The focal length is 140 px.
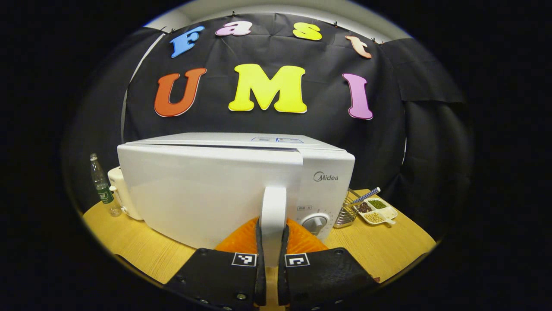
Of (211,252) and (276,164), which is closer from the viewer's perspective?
(211,252)

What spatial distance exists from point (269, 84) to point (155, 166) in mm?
571

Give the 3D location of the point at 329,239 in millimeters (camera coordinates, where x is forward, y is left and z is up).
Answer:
(247, -130, -218)

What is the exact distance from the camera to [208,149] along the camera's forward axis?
12.8cm

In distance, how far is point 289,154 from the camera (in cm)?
13.1

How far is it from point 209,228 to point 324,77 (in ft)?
2.394

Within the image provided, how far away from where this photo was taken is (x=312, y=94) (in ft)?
1.759

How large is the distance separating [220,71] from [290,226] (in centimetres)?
70.6

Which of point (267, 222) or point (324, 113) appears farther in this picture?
point (324, 113)

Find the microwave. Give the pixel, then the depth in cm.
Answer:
(224, 181), 12.5 cm

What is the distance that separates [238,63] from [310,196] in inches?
27.24

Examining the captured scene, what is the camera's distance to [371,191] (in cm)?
23.8

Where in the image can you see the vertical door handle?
(273, 216)

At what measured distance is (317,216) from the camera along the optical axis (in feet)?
0.462

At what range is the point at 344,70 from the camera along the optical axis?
0.501 meters

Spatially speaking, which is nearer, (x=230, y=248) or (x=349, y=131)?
(x=230, y=248)

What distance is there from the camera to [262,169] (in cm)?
12.3

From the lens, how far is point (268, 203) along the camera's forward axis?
0.111 meters

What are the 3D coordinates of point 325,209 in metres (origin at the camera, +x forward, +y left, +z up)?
(0.142, -0.061, -0.068)
